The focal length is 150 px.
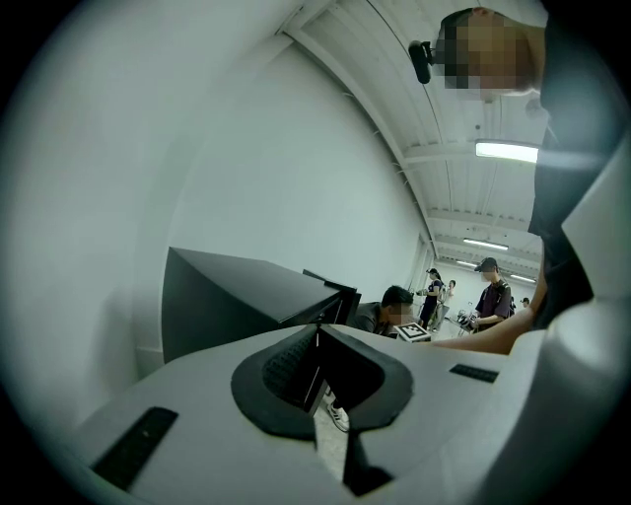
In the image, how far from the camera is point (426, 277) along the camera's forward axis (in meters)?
3.67

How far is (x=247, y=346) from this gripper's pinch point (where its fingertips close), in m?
0.06

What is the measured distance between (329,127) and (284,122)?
0.47 metres

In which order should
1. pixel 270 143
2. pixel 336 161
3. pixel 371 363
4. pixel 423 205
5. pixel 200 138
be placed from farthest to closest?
pixel 423 205
pixel 336 161
pixel 270 143
pixel 200 138
pixel 371 363

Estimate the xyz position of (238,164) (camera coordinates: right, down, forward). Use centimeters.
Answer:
(-43.5, -49.7, 71.2)

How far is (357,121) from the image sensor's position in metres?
1.28

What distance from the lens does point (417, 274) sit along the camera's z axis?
3353 mm

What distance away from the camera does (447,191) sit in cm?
208.7

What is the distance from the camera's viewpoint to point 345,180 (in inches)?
50.84

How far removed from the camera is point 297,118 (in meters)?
0.88

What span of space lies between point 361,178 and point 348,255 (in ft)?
2.73

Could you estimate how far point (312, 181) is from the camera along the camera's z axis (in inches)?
42.02

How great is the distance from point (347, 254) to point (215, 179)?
4.122 feet

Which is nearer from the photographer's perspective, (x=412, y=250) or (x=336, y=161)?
(x=336, y=161)

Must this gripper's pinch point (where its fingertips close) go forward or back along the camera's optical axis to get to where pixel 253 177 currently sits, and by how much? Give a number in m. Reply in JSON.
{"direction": "forward", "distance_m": 0.679}

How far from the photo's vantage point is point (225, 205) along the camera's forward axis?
717 millimetres

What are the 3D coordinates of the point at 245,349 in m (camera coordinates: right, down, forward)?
(-0.038, 0.053, 0.069)

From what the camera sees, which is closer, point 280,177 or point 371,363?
point 371,363

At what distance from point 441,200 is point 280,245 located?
10.591 ft

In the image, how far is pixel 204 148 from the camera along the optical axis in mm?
568

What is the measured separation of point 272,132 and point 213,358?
113.4 cm

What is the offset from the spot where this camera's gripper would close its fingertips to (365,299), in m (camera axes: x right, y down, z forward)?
(0.663, 0.580, 1.794)

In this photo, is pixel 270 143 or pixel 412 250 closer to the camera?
pixel 270 143

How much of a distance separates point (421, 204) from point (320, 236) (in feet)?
8.33

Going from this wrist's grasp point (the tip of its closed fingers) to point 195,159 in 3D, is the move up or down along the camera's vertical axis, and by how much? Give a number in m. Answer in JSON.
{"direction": "up", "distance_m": 0.522}

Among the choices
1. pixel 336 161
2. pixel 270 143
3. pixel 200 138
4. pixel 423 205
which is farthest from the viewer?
pixel 423 205

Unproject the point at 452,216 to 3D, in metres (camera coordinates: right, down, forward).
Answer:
(2.851, -0.754, 2.426)
